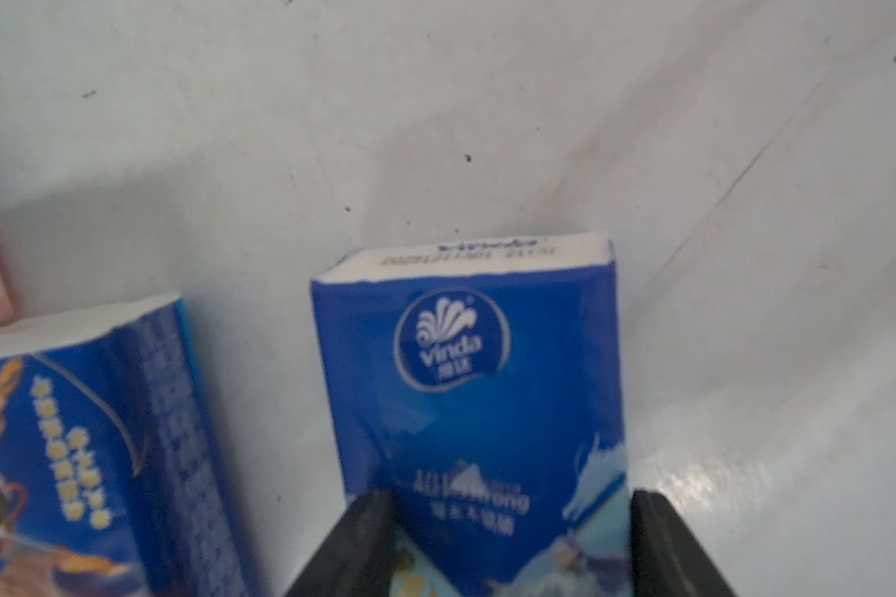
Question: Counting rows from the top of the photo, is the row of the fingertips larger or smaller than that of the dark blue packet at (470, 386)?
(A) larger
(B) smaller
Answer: (A) larger

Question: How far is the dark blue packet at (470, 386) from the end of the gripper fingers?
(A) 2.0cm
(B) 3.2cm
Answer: (B) 3.2cm

